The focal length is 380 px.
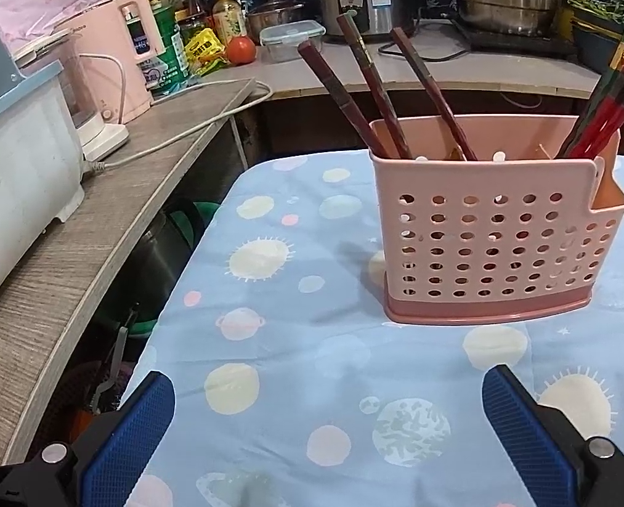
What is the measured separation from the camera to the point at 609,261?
0.925 feet

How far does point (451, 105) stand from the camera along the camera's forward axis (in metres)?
0.68

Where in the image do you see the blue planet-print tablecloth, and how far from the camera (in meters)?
(385, 475), 0.207 meters

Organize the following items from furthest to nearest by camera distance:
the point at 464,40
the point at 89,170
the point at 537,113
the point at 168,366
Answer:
1. the point at 464,40
2. the point at 537,113
3. the point at 89,170
4. the point at 168,366

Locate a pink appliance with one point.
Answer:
(127, 56)

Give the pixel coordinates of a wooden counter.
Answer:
(90, 254)

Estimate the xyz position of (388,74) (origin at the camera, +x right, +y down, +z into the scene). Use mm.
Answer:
(139, -330, 632)

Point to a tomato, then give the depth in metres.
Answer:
(240,48), 0.820 metres

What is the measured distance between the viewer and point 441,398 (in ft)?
0.78

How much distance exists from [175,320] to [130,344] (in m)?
0.27

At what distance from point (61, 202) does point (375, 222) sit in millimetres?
362

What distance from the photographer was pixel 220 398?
0.884 feet

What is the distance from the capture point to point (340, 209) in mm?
415

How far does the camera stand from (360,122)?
0.617ft

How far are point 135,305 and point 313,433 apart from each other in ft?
1.38

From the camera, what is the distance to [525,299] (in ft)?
0.85

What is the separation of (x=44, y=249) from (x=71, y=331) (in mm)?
159

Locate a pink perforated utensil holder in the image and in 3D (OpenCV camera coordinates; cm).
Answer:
(494, 244), at (11.7, -0.6, 22.4)

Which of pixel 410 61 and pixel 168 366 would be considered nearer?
pixel 410 61

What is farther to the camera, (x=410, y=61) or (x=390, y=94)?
(x=390, y=94)

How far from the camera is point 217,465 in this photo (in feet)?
0.76

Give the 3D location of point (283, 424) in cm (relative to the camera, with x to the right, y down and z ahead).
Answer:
(-2.1, 12.0, 24.7)
